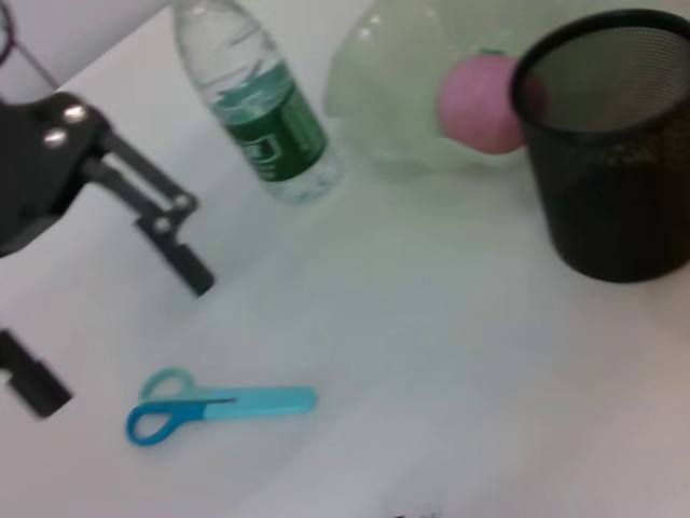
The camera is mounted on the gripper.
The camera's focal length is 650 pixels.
Input: How far apart, point to point, are the surface at <540, 323> and the surface at <300, 35>?
Output: 41.4 cm
Input: How far apart, point to point, are the surface at <527, 339> and the surface at <222, 17>?
Output: 25.0 cm
Input: How far apart, point to point, are the surface at <380, 450> and the surface at <160, 285>?
Output: 22.7 cm
Input: From where this photo was taken, how far away is the surface at <160, 285>?
Output: 47.7 cm
Input: the depth at the surface at <380, 450>?
Output: 32.8 cm
